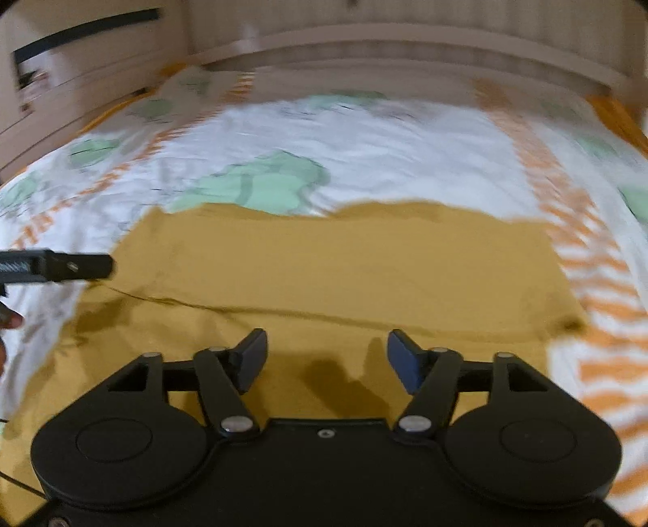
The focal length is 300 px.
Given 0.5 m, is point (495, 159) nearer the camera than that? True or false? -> True
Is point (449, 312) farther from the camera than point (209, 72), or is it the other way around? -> Point (209, 72)
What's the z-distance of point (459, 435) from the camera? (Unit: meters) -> 0.050 m
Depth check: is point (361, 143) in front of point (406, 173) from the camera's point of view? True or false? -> False
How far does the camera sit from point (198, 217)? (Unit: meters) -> 0.322 m
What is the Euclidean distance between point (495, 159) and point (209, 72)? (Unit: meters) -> 1.142 m
